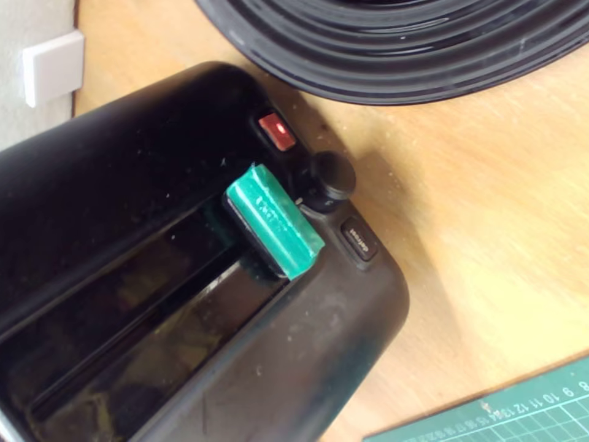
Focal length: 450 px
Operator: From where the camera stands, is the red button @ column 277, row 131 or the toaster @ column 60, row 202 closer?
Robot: The toaster
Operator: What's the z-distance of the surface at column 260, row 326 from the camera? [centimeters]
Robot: 23.0 cm
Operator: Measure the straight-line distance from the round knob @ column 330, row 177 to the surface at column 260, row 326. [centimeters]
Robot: 10.1 cm
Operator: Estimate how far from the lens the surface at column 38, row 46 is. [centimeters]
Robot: 42.0 cm
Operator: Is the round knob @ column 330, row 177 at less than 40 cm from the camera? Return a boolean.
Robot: True
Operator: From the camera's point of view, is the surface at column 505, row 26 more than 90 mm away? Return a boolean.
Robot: True
